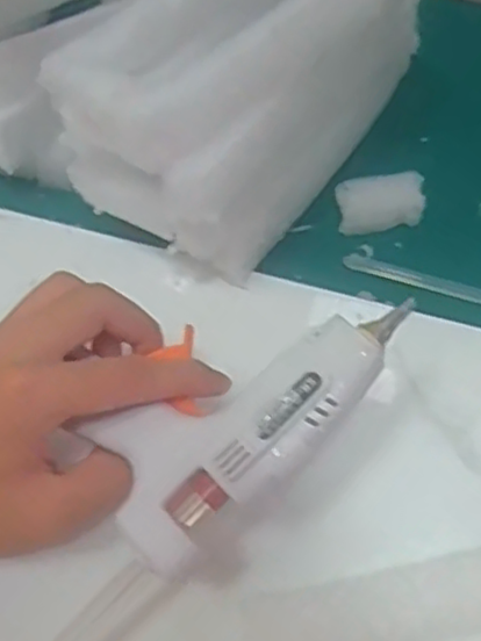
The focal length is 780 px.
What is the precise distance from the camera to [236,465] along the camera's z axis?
285 mm

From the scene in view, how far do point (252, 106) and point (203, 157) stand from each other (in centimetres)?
3.3

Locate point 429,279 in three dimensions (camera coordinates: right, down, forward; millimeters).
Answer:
(105, -23, 435)

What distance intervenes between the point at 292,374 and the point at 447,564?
0.392ft

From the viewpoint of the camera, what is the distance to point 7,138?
422mm

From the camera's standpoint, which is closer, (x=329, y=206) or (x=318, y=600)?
(x=318, y=600)

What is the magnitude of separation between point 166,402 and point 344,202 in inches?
7.42

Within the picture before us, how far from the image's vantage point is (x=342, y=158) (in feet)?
1.512

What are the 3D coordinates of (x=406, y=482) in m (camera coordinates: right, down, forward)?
(0.078, 0.076, 0.365)

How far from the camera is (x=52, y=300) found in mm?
309

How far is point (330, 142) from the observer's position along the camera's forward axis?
0.438m

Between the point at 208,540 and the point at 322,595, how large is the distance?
5.5 cm

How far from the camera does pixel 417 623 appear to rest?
326mm

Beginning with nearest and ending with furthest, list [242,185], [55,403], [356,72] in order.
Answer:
[55,403], [242,185], [356,72]

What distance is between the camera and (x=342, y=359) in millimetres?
295

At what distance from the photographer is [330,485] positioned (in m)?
0.361

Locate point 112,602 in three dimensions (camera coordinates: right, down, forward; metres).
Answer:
(-0.055, 0.120, 0.327)

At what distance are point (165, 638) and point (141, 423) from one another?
0.094 metres

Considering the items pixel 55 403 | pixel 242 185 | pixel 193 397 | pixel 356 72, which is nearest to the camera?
pixel 55 403

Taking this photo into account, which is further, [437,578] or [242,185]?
[242,185]

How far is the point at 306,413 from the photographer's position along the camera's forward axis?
28.8cm

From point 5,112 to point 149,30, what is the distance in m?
0.087

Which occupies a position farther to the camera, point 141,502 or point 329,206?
point 329,206
